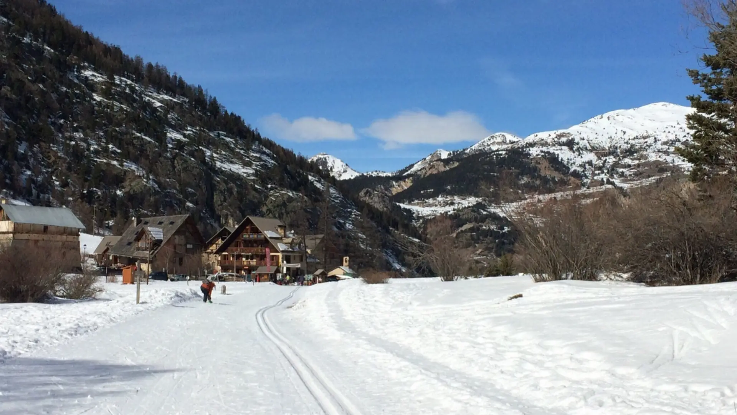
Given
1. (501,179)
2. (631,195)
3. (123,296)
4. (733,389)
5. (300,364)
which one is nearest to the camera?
(733,389)

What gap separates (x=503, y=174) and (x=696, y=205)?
8941 millimetres

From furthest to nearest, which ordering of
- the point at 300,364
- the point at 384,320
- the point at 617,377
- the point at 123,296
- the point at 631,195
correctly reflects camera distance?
1. the point at 123,296
2. the point at 631,195
3. the point at 384,320
4. the point at 300,364
5. the point at 617,377

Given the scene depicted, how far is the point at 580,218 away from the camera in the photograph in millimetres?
23125

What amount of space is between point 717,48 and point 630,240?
7093 millimetres

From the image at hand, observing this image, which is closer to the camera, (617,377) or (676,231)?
(617,377)

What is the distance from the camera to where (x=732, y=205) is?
60.9ft

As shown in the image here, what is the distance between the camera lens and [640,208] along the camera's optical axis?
19734 millimetres

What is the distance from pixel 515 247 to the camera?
1131 inches

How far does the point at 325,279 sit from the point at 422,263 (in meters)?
39.8

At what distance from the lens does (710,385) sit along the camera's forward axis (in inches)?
291

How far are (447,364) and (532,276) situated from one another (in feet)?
49.5

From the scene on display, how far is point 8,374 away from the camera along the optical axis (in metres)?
9.44

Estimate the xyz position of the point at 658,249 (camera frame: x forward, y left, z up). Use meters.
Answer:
(19.09, -9.78, -1.43)

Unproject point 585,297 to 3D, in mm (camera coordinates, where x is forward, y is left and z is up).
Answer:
(16703, -6390, -2643)

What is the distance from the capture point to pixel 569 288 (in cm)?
1873

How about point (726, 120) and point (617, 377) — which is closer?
point (617, 377)

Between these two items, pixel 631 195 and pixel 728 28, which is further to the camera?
pixel 631 195

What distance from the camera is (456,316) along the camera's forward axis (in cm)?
1658

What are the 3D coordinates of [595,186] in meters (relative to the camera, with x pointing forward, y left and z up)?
(26.53, -10.65, 0.96)

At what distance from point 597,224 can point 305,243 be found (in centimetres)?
5601

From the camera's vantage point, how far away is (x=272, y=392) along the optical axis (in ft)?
28.6

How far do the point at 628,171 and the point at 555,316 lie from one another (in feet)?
91.3
